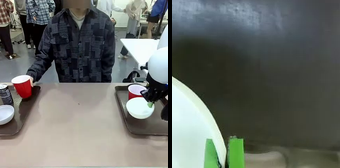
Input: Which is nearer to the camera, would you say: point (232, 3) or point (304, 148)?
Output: Point (232, 3).
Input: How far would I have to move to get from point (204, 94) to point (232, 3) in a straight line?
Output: 9.0 centimeters.
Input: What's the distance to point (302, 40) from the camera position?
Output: 27.3 centimeters.
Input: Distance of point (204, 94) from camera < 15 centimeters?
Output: No.
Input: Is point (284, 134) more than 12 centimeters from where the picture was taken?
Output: Yes.
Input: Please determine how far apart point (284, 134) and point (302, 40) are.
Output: 10.0 centimeters.
